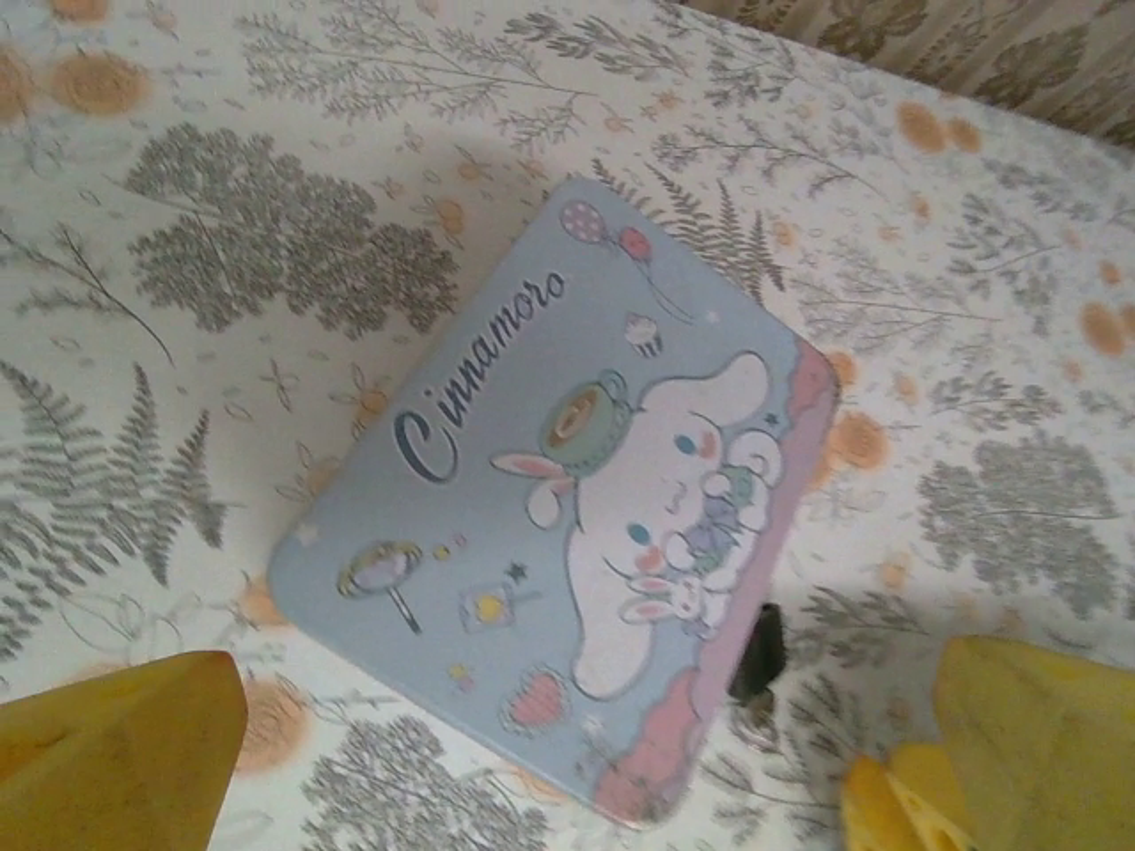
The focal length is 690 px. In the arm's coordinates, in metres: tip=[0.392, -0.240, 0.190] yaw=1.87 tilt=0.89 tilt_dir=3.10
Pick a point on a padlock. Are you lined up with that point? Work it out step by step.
Padlock: pixel (763, 642)
Spot straight below the gripper: (443, 686)
Gap right in the image ≈ 0.140 m
Gap up in the image ≈ 0.016 m
Image right, in the arm's axes = (cos(yaw), sin(yaw)) = (cos(1.87), sin(1.87)) = (-0.295, 0.956)
Image up, in the arm's axes = (-sin(yaw), cos(yaw)) = (-0.956, -0.295)
Move = gap right × image right + gap up × image up = 0.140 × (-0.295, 0.956) + 0.016 × (-0.956, -0.295) = (-0.057, 0.129) m
Target = tip + move = (0.392, -0.240) + (-0.057, 0.129) = (0.335, -0.111) m
Distance to move = √((-0.057)² + 0.129²) = 0.141 m
Lined up (within 0.02 m)? 0.141 ≥ 0.02, so no
